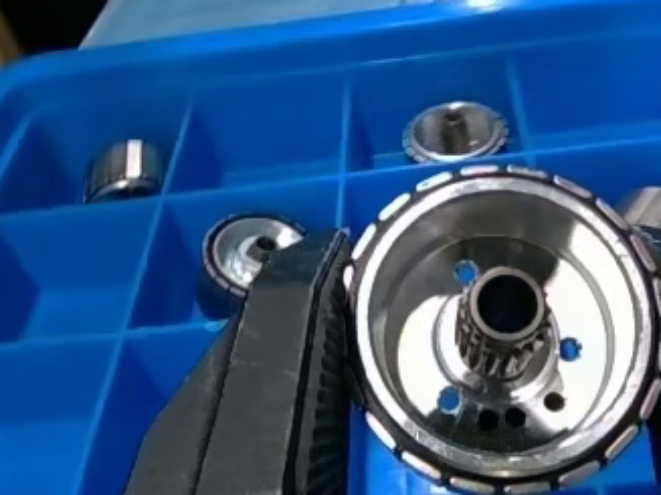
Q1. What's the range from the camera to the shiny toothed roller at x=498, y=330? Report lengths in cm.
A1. Maybe 8.5cm.

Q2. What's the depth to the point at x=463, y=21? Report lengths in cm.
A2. About 23.1cm from the camera.

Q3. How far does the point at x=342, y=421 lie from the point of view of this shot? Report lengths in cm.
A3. It's about 8.3cm away.

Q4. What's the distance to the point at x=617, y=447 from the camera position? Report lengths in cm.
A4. Somewhere near 7.9cm.

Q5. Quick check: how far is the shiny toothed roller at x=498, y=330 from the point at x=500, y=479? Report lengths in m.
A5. It comes to 0.015m.

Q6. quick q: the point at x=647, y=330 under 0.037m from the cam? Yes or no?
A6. No

